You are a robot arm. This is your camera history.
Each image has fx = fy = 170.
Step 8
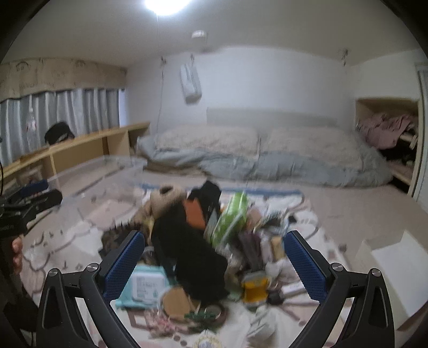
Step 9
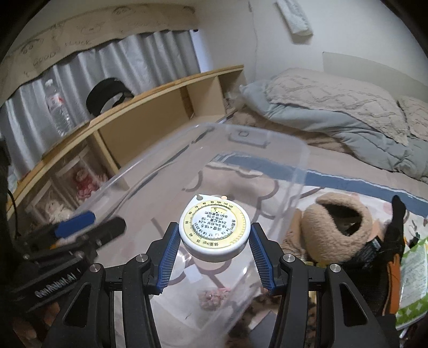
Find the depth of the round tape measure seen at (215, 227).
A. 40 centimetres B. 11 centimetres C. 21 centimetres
B
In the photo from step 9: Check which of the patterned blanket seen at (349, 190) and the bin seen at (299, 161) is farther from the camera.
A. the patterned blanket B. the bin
A
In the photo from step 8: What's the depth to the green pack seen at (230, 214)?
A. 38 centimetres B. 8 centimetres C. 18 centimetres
A
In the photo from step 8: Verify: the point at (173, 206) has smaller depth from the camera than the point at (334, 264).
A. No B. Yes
A
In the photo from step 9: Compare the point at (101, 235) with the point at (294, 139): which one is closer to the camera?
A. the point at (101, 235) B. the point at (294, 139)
A
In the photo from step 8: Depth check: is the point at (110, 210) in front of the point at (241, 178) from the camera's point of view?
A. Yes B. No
A
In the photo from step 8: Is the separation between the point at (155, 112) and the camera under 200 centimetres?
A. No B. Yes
B
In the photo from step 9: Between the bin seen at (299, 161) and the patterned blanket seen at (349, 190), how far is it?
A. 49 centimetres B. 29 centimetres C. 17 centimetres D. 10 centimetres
B
